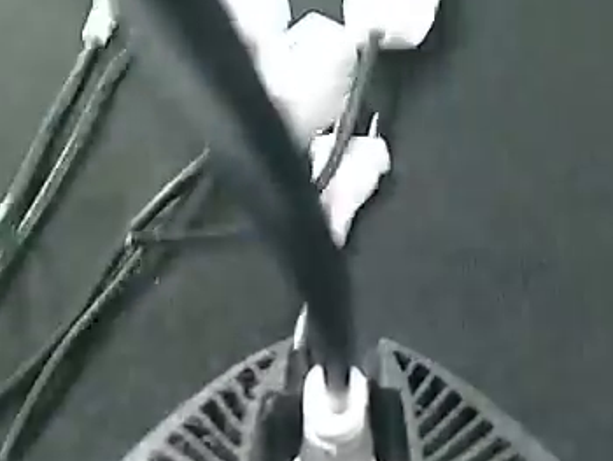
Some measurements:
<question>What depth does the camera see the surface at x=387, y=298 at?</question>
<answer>About 0.226 metres</answer>
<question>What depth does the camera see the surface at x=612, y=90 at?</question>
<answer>About 0.262 metres</answer>
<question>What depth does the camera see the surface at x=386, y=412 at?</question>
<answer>About 0.118 metres</answer>
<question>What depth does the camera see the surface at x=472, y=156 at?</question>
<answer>About 0.255 metres</answer>
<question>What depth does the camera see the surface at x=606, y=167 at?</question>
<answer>About 0.241 metres</answer>
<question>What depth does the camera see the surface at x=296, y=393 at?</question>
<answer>About 0.118 metres</answer>
